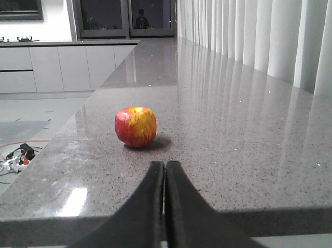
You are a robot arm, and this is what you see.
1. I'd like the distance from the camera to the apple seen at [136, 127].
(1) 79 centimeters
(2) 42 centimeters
2
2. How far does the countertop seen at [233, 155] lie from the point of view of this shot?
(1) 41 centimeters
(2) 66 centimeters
1
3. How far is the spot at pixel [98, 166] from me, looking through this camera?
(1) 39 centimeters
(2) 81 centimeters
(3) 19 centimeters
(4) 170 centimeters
1
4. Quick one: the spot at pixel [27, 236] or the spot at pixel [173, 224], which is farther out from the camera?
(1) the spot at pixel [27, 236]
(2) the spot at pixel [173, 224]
1
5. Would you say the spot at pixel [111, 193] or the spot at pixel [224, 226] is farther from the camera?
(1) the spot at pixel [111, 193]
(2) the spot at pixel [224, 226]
1
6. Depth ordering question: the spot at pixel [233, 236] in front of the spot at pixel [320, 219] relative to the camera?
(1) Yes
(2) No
1
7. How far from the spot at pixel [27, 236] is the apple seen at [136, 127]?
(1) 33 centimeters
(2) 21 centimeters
2
